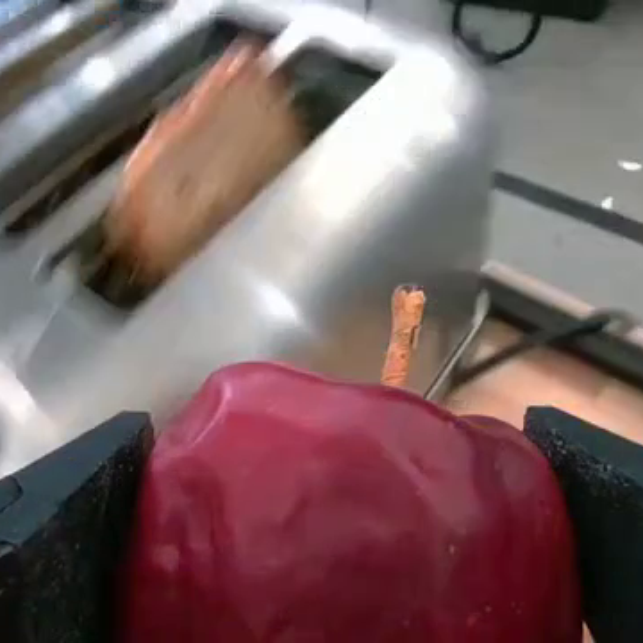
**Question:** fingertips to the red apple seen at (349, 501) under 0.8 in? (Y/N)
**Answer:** N

